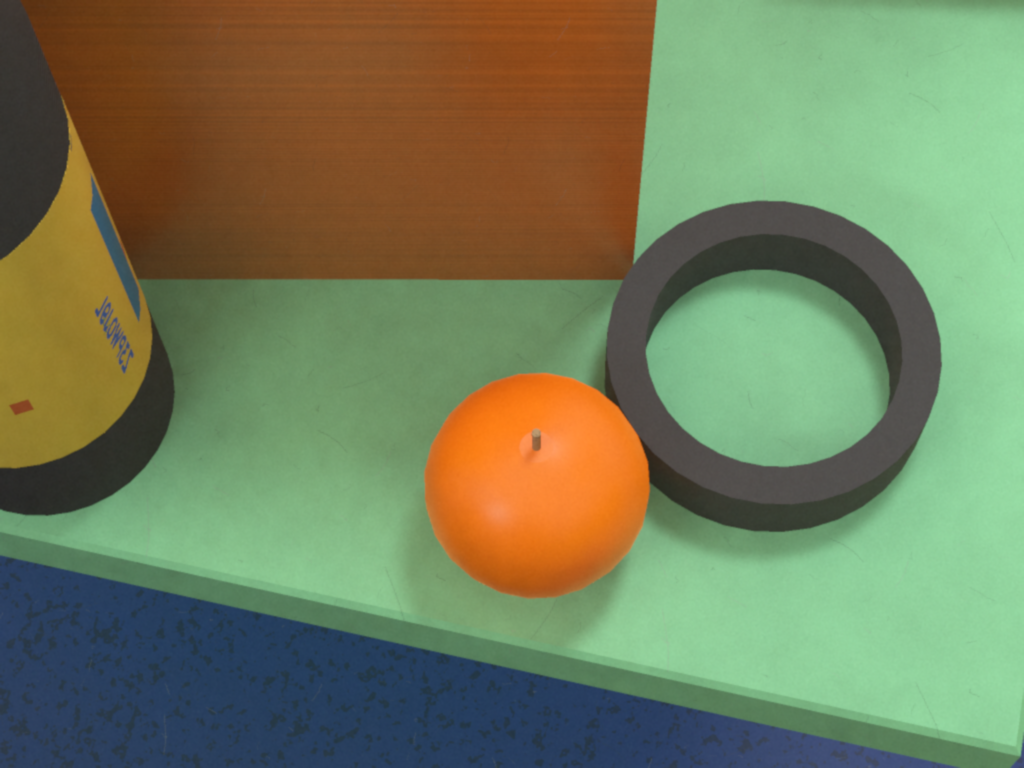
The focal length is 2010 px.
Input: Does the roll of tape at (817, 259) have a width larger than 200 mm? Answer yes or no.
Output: no
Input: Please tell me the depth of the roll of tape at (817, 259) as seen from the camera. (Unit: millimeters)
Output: 619 mm
